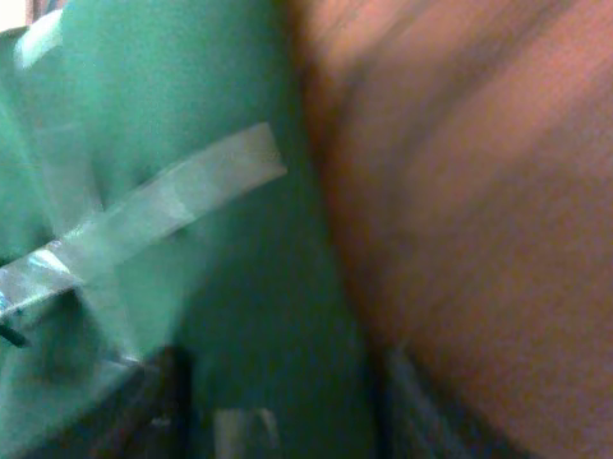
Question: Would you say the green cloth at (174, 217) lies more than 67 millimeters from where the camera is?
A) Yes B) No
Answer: A)

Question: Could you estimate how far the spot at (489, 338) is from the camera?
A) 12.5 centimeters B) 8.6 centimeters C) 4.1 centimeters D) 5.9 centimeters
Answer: B)

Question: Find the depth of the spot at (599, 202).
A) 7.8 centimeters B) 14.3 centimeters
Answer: A)

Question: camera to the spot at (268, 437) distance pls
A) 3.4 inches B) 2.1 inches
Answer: A)

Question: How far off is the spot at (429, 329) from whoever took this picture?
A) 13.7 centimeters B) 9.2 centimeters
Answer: B)

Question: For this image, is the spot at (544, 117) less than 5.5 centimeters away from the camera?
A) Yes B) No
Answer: B)

